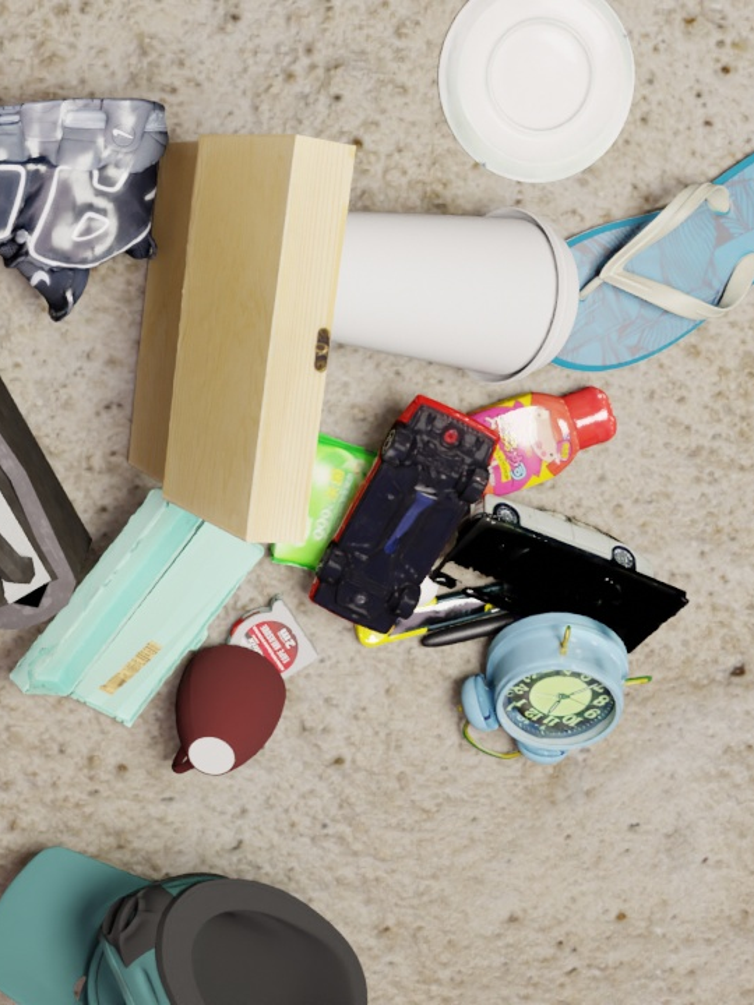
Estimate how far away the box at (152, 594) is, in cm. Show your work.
Endpoints: (180, 507), (35, 695)
Actual size ≈ 18.5 cm
Size in pixels = √((180 - 35)² + (695 - 507)²) = 237 px
Focal length ≈ 1280 px
Distance = focal length × actual size / size in pixels = 1280 × 18.5 / 237 = 99.9 cm
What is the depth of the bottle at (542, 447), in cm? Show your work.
Endpoints: (489, 465), (616, 423)
Actual size ≈ 10.7 cm
Size in pixels = √((616 - 489)² + (465 - 423)²) = 134 px
Distance = focal length × actual size / size in pixels = 1280 × 10.7 / 134 = 102.2 cm
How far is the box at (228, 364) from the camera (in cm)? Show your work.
Endpoints: (267, 136), (213, 524)
Actual size ≈ 26.9 cm
Size in pixels = √((267 - 213)² + (524 - 136)²) = 392 px
Distance = focal length × actual size / size in pixels = 1280 × 26.9 / 392 = 87.8 cm
